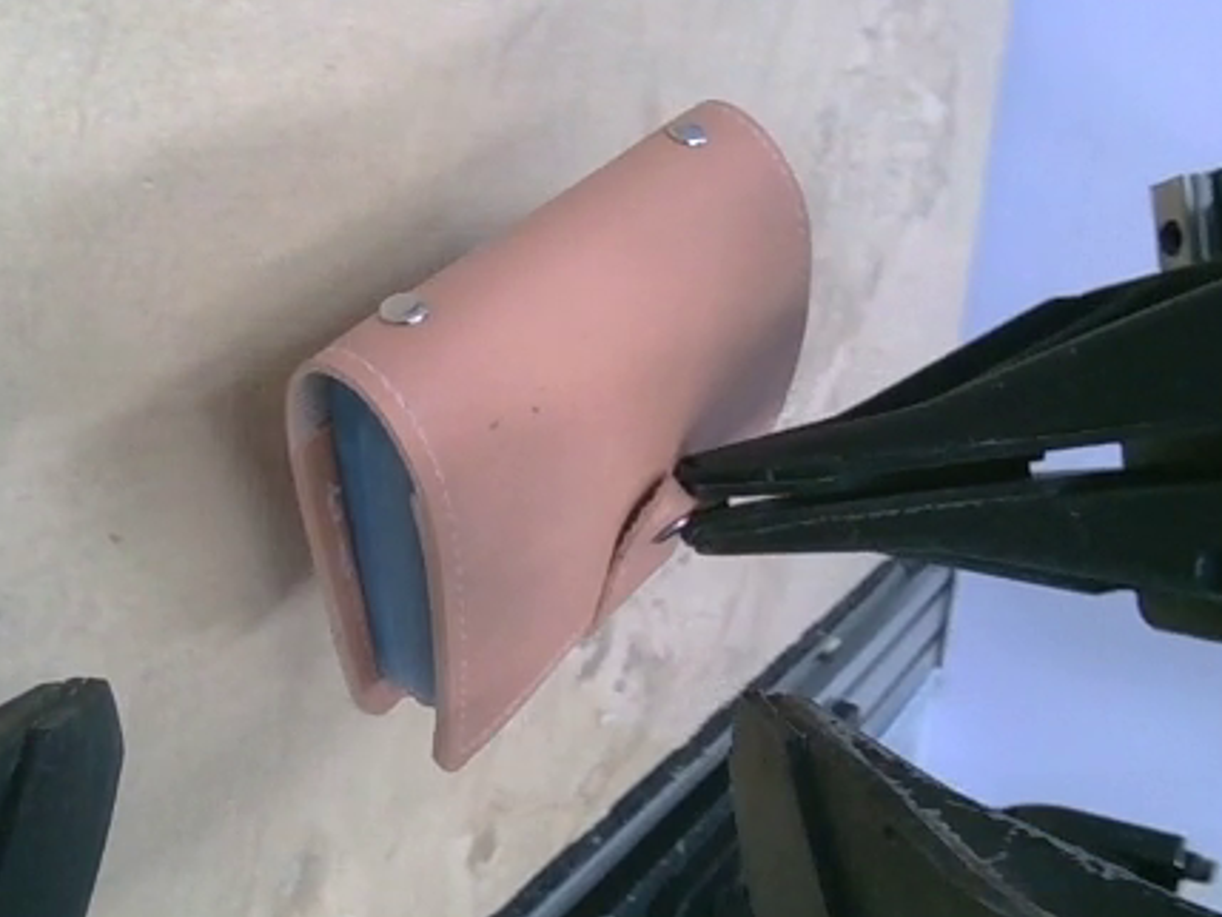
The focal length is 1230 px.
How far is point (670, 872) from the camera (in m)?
0.42
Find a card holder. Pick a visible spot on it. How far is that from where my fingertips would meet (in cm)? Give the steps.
Where the fingertips would meet: at (421, 713), depth ≈ 14.8 cm
Card holder: at (588, 354), depth ≈ 18.2 cm
Ahead = object depth - fingertip depth = 18.2 - 14.8 = 3.4 cm
Right of the fingertips ≈ 2.3 cm
Down from the fingertips ≈ -4.7 cm
Total distance = √(ahead² + right² + down²) = √(3.4² + 2.3² + (-4.7)²) = 6.2 cm
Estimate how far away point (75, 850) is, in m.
0.13
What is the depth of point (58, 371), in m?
0.17
